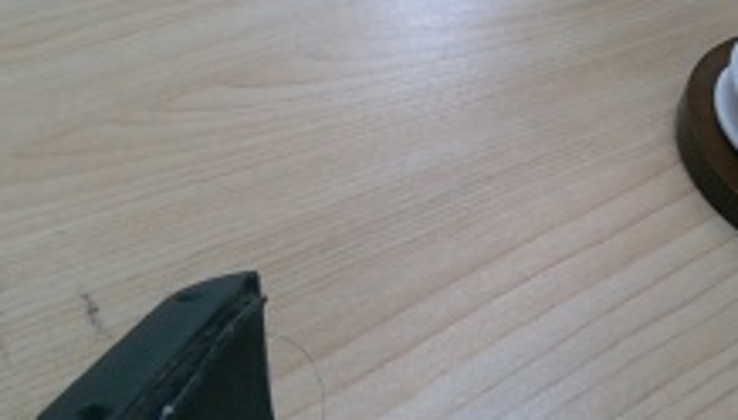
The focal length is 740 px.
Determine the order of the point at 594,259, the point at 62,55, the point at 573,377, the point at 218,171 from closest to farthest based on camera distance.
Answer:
the point at 573,377 < the point at 594,259 < the point at 218,171 < the point at 62,55

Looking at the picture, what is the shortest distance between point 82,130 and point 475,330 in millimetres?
132

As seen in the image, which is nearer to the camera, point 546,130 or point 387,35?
point 546,130

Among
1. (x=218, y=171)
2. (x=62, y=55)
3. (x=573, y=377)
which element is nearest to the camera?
(x=573, y=377)

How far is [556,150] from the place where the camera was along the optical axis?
0.748ft

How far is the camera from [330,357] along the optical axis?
18.1cm

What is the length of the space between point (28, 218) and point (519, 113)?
147 millimetres

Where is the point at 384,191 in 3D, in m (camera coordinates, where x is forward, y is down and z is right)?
(0.217, -0.005, 0.005)

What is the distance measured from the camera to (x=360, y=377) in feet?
0.582

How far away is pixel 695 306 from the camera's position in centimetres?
18.9

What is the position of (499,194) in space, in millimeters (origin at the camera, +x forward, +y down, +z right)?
(216, -4, 39)

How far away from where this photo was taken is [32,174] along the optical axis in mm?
222

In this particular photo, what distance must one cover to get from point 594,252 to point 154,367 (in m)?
0.151

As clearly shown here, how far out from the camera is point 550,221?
209 mm

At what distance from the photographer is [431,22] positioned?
27.0 cm

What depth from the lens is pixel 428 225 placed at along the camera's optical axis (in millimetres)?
209

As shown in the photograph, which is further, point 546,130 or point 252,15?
point 252,15

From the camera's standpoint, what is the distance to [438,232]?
20.7 cm

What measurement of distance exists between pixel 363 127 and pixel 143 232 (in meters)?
0.072

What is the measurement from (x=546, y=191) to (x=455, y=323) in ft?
0.181

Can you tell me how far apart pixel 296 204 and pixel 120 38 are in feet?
0.313

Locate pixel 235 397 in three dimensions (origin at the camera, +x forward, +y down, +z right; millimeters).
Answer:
(89, 23, -16)
